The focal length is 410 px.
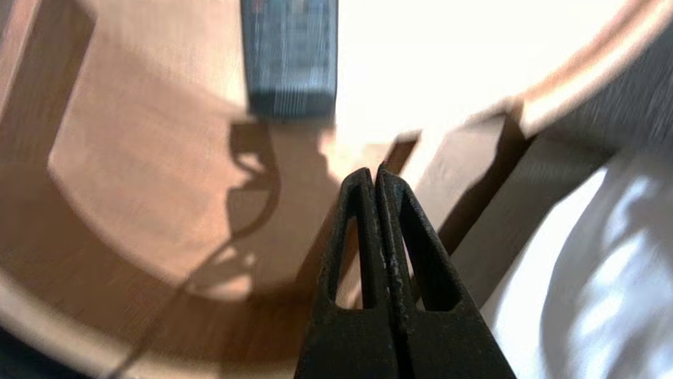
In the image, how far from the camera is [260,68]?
8.05 inches

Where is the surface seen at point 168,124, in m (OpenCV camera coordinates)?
(-0.141, -0.054, 0.334)

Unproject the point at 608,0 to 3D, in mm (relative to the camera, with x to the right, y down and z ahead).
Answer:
(146, -101, 219)

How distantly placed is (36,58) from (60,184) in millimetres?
107

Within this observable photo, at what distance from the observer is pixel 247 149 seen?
0.338 m

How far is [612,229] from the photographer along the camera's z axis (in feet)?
1.457

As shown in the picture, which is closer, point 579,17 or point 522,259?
point 579,17

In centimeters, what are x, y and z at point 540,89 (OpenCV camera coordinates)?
(11.2, -5.5, 22.4)

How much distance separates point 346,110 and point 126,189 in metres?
0.221

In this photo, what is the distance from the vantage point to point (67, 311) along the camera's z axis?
0.854 feet

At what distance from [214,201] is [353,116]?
171 millimetres

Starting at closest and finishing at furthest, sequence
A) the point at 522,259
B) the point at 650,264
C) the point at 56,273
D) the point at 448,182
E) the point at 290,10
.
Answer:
the point at 290,10
the point at 56,273
the point at 650,264
the point at 522,259
the point at 448,182

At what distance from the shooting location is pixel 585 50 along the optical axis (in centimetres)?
22.2

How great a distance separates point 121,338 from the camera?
0.879 ft

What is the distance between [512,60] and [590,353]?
30.8 cm

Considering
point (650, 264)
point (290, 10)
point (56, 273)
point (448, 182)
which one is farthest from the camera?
point (448, 182)

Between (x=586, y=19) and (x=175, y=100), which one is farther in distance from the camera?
(x=175, y=100)

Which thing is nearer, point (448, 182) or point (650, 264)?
point (650, 264)

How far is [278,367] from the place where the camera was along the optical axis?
0.274 m

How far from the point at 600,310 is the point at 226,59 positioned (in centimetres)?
41.0

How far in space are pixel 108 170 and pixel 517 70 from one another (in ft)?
1.039

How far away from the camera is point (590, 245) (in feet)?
1.499

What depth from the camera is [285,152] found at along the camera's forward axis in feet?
1.112
